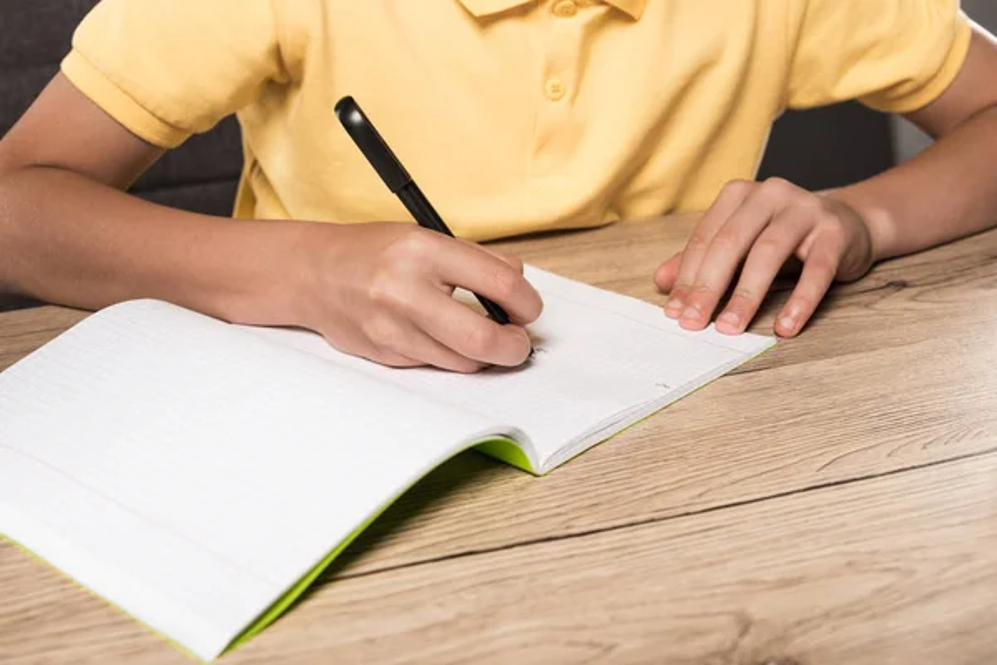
spatial distance the point at (x=781, y=504) to the black pen at (x=399, y=180) (centimetres): 22.0
spatial distance the point at (x=170, y=273) to the point at (x=530, y=78) (centimetres): 22.5
foreground pick, the black pen at (x=399, y=180) vs the point at (x=781, y=504): point at (x=781, y=504)
more distant of the point at (x=170, y=273) / the point at (x=63, y=381): point at (x=170, y=273)
depth at the point at (x=530, y=78) (centimetres): 91.1
